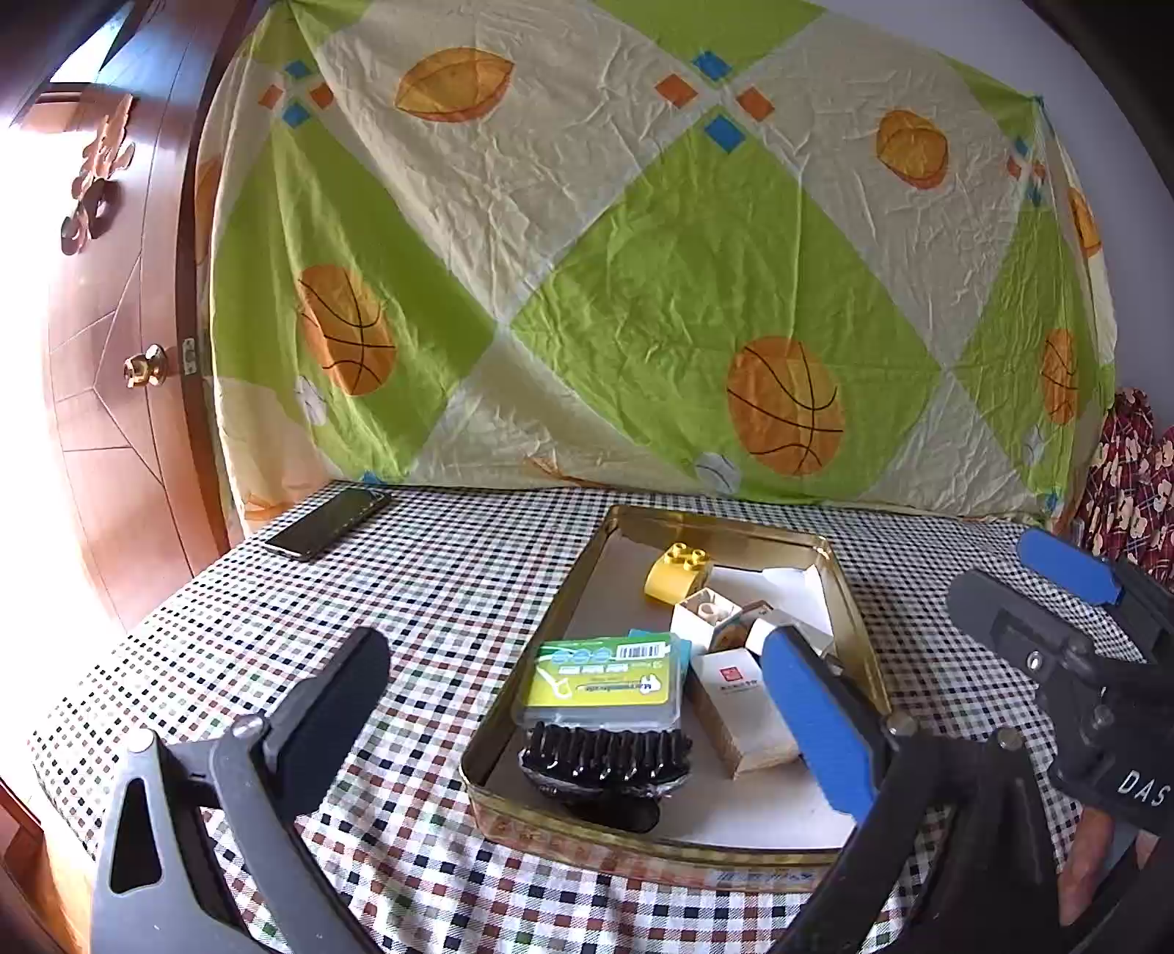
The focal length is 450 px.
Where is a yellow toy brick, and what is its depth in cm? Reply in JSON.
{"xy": [679, 574], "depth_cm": 30.9}
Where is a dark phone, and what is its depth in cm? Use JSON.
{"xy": [352, 505], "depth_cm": 48.1}
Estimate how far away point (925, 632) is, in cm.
28.9
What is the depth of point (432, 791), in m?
0.18
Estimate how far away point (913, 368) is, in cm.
41.5
